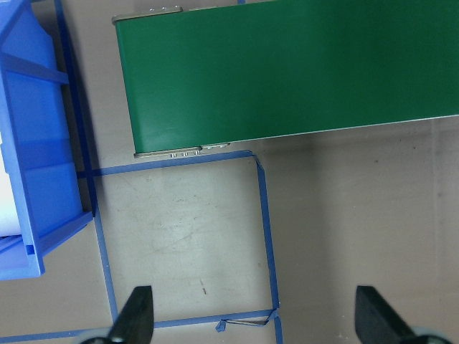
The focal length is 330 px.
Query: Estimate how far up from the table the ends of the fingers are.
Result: 310 mm.
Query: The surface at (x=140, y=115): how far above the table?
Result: 68 mm.
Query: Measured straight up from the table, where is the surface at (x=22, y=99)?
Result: 100 mm.
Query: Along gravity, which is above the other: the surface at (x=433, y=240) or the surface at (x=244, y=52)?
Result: The surface at (x=244, y=52).
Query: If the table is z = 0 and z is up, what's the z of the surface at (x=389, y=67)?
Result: 70 mm.
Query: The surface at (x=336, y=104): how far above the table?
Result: 71 mm.
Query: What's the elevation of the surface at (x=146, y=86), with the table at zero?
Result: 68 mm.
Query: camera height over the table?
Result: 461 mm.
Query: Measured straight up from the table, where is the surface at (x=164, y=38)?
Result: 69 mm.
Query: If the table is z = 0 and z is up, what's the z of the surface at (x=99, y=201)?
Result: 0 mm.
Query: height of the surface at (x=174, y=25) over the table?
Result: 69 mm.
